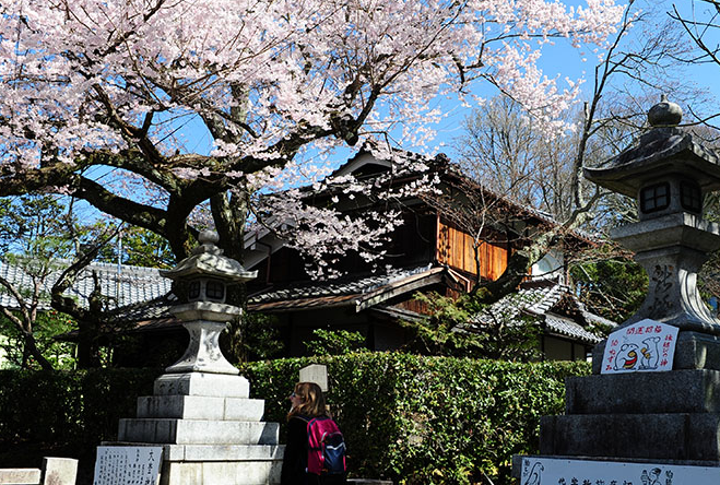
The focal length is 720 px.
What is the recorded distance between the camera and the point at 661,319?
5.87 meters

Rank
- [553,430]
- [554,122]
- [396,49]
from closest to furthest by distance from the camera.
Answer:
1. [553,430]
2. [396,49]
3. [554,122]

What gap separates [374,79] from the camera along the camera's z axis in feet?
38.3

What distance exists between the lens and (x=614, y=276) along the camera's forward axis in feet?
86.3

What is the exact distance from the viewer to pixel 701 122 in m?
5.76

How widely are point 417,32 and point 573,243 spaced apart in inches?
416

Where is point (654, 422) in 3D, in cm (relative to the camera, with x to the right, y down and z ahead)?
(219, 133, 544)

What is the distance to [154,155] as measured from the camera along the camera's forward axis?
1083cm

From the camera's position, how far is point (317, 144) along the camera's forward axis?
46.6 ft

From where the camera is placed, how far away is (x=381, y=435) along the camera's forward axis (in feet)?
38.3

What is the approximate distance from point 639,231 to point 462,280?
11530 millimetres

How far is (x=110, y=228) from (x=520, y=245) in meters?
12.1

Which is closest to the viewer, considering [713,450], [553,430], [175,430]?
[713,450]

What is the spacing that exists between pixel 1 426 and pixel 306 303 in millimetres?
8422

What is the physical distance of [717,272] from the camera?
29.0 metres

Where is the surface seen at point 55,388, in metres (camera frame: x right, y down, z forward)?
(-7.18, 3.44, 16.75)

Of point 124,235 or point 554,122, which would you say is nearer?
point 554,122

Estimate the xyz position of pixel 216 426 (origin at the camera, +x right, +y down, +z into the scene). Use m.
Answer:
(-1.94, 2.49, 9.70)

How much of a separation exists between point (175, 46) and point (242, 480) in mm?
6065

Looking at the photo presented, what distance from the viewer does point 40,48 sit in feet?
29.6

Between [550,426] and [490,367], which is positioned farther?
[490,367]

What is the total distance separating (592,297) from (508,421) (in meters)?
14.3

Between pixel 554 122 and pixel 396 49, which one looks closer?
pixel 396 49
